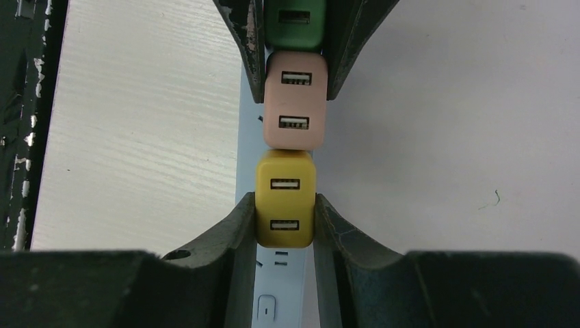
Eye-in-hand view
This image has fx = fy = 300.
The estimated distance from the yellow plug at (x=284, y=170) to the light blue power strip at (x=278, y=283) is 0.08 metres.
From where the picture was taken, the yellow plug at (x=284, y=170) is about 0.12 metres away.
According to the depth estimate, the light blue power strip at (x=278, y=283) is 0.17 metres from the camera.
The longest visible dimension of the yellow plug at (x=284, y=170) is 0.04 metres.
